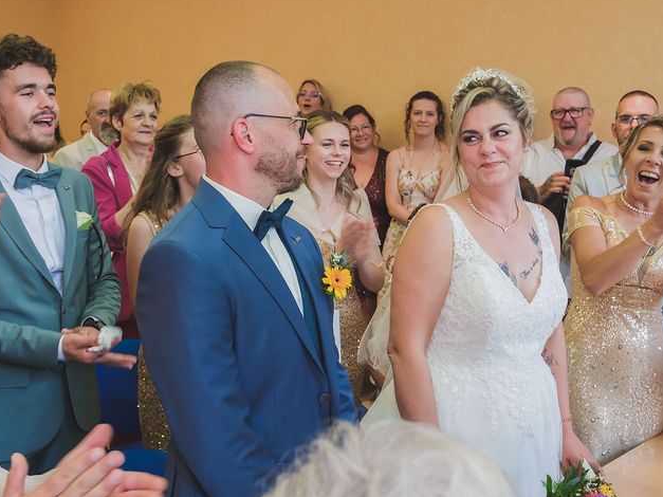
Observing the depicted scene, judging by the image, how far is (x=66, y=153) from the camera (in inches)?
196

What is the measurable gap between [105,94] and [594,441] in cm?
474

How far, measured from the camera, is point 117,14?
846cm

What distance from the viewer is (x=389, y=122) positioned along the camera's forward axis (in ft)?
20.3

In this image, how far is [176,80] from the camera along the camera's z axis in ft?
26.0

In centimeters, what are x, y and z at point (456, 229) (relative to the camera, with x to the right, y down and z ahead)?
(35, -5, 194)

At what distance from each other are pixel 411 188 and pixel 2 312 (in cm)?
346

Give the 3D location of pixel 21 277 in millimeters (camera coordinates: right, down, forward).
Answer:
(-937, 88, 2099)

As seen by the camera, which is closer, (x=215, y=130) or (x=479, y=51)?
(x=215, y=130)

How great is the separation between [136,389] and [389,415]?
3.28 ft

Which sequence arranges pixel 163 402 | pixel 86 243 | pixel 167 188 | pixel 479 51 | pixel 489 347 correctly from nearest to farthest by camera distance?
pixel 163 402, pixel 489 347, pixel 86 243, pixel 167 188, pixel 479 51

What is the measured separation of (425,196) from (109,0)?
18.3 ft

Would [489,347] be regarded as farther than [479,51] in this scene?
No

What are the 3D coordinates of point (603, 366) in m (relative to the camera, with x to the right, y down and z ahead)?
(1.00, 0.43, 2.54)

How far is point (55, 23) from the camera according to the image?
920cm

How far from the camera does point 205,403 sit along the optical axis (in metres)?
1.38

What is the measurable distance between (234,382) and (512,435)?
2.98ft

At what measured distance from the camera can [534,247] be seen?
2.09 m

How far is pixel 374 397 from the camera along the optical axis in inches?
152

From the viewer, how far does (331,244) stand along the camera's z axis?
3430 mm

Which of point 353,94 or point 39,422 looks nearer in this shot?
point 39,422

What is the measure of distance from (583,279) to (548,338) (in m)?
0.40

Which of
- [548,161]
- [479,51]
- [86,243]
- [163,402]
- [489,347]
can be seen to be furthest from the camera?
[479,51]
